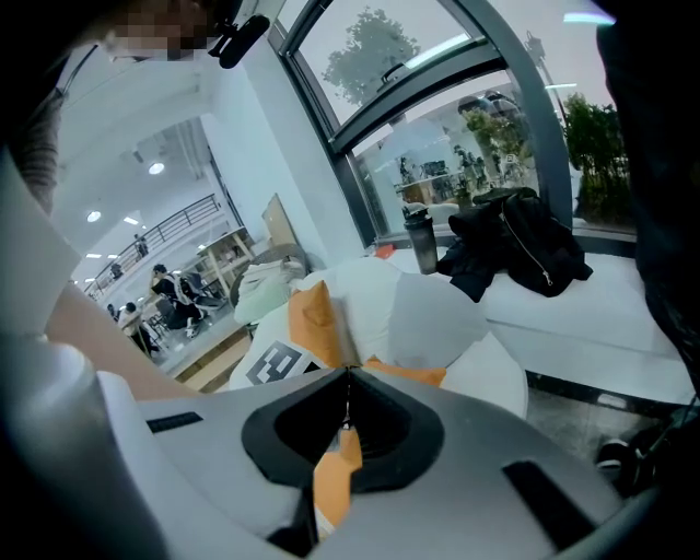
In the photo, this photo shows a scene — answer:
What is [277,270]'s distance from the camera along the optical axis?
2.823ft

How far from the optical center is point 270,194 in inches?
40.24

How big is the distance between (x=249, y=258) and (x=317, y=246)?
1.233 m

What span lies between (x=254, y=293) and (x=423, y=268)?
0.799m

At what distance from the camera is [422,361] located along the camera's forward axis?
379mm

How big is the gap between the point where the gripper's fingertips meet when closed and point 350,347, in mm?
489

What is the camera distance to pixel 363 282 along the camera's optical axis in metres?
0.537

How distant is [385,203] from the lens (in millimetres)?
936

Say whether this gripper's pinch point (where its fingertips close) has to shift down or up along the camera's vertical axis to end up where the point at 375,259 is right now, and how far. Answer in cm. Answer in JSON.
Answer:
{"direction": "up", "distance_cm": 13.9}

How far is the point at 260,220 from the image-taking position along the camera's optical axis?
1.573 metres

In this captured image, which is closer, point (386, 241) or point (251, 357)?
point (251, 357)

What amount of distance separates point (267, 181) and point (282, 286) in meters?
0.795

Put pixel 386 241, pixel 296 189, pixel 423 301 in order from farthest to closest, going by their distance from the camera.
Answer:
pixel 386 241 > pixel 296 189 > pixel 423 301

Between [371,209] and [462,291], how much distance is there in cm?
80.6

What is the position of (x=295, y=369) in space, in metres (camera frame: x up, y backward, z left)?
(-0.074, -0.133, 0.048)

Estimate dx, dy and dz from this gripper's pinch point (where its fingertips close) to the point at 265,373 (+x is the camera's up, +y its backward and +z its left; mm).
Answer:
(-31, -30, 74)

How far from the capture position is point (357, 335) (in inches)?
21.39

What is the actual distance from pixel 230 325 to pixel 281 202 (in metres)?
1.321

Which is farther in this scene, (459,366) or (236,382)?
(236,382)

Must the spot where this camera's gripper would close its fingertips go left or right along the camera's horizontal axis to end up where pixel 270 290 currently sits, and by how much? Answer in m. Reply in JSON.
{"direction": "left", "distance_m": 0.359}

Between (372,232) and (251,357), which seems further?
(372,232)

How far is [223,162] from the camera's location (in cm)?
160.8

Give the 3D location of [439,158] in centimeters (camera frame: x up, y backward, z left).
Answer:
(55.6, -56.2, -38.8)

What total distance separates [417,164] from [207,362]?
7.147 feet

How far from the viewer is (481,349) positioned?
0.291 meters

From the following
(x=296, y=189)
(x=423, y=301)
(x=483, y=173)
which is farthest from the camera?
(x=296, y=189)

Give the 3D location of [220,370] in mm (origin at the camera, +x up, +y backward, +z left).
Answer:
(-690, -1048, 1052)
